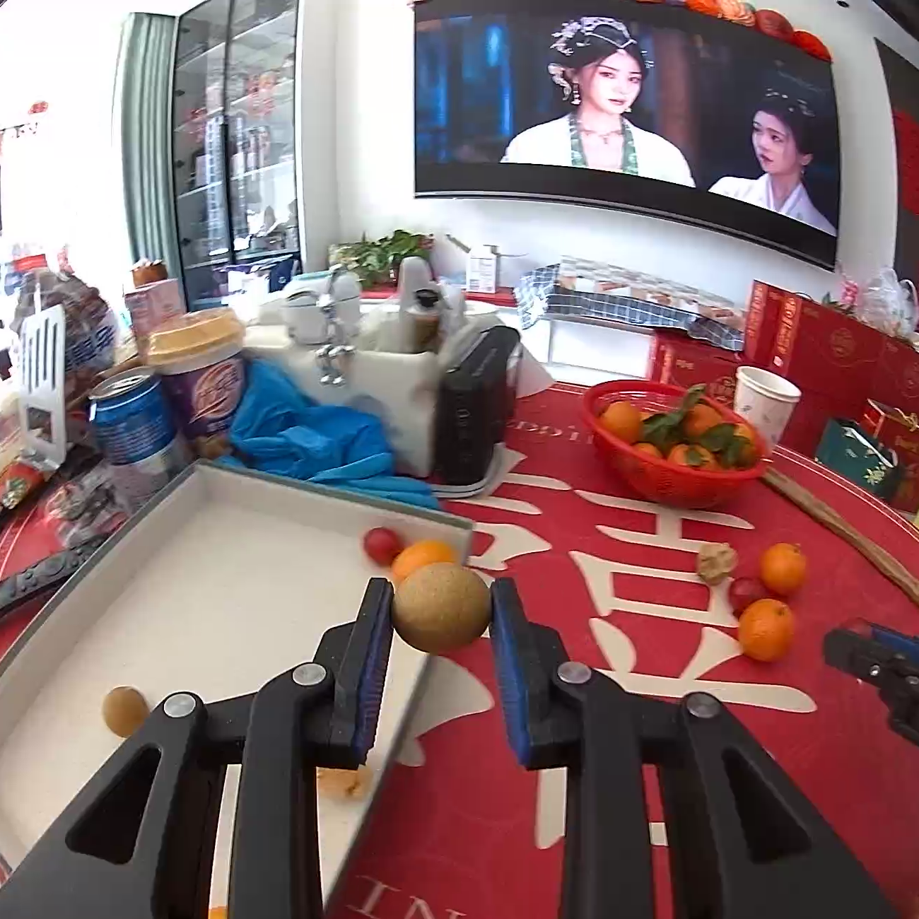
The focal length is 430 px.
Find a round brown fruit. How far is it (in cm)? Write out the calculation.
Position in the image: (443, 601)
Opposite edges: (393, 607), (490, 607)
Span in pixels = 490 - 393 = 97 px
True span: about 2.6 cm
Depth = focal length * true span / span in pixels = 430 * 2.6 / 97 = 11.5 cm
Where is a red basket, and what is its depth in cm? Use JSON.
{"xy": [659, 480], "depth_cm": 28.1}
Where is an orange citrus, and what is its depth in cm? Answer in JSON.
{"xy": [765, 633], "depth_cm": 17.5}
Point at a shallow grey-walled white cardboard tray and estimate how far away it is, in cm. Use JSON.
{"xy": [220, 588], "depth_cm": 23.5}
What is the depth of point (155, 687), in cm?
17.3
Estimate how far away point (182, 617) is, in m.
0.214
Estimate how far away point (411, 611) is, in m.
0.109
